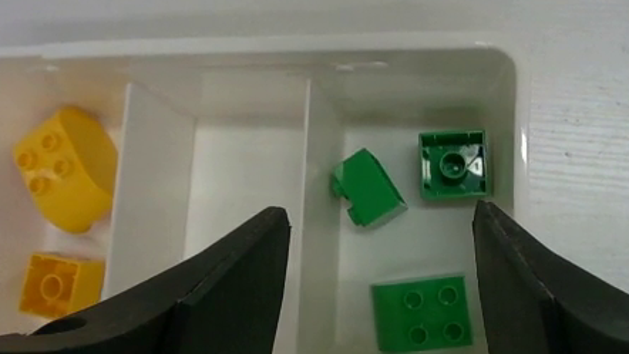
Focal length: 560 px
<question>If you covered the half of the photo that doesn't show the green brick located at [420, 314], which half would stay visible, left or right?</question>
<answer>Right</answer>
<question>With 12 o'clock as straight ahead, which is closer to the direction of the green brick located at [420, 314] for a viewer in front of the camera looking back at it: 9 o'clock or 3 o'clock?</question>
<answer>9 o'clock</answer>
